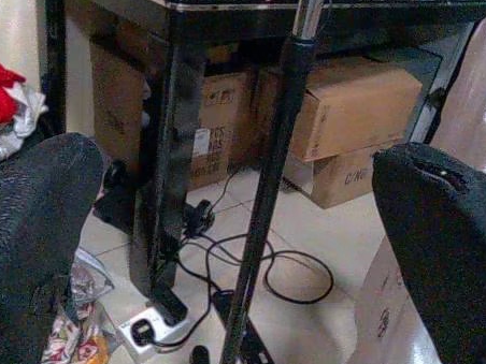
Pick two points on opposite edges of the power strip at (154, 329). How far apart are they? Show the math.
Actual span ≈ 7.8 cm
Edge pixels: (143, 312), (162, 342)
Span in the image = √((162 − 143)² + (342 − 312)²) = 36 px
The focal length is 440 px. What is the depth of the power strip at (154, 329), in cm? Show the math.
Distance from the camera = focal length × actual span / span in the image = 440 × 7.8 / 36 = 95.3 cm
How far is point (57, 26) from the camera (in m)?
1.303
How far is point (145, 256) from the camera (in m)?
1.012
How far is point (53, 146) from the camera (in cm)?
8.6
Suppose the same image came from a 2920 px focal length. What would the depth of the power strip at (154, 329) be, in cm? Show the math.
Distance from the camera = focal length × actual span / span in the image = 2920 × 7.8 / 36 = 632.7 cm
